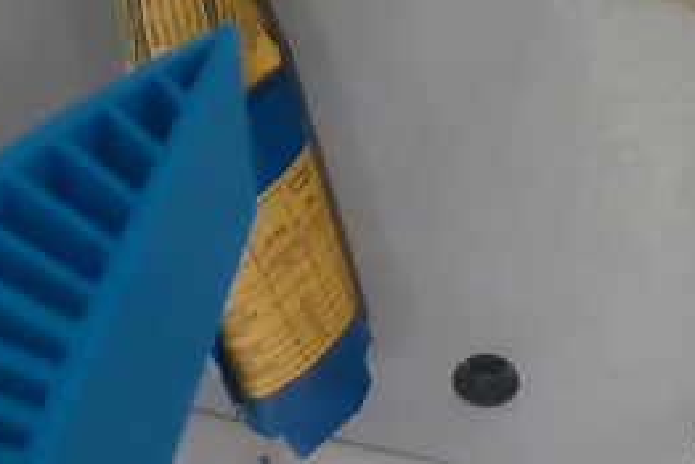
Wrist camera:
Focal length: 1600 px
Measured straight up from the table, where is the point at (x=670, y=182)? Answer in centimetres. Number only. 0.0
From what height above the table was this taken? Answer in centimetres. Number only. 34.7
